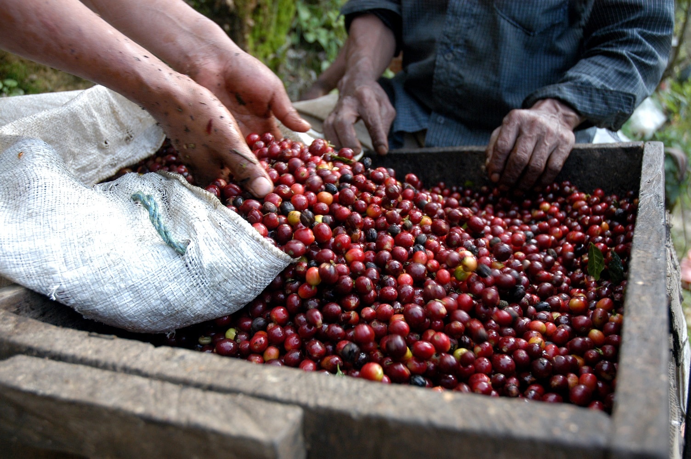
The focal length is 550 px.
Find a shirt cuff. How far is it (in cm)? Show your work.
Position in the image: (589, 102)
Edges: (533, 92), (632, 112)
Size in the image = √((632 - 533)² + (112 - 92)²) = 101 px
Real size ≈ 12.0 cm
Depth = focal length · real size / size in the image = 550 · 12.0 / 101 = 65.3 cm
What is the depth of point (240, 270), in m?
0.409
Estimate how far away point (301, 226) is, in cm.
45.6
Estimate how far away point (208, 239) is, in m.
0.416
